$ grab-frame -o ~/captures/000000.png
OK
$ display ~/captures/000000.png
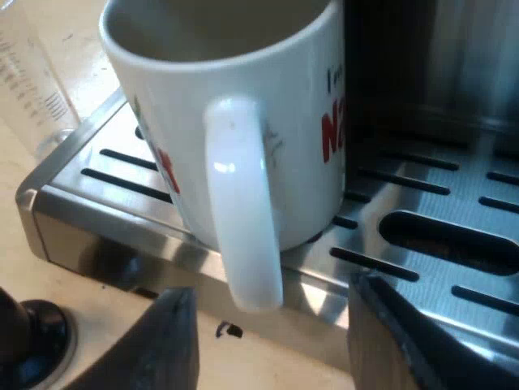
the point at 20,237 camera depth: 315 mm.
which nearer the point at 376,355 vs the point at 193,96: The point at 376,355.
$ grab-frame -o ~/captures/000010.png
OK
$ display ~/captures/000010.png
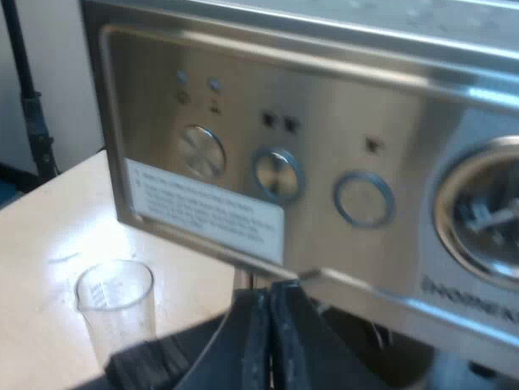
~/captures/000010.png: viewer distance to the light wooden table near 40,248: 562 mm.
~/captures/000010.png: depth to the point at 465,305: 164 mm.
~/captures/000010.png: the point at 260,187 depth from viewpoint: 180 mm.
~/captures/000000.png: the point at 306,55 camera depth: 140 mm.
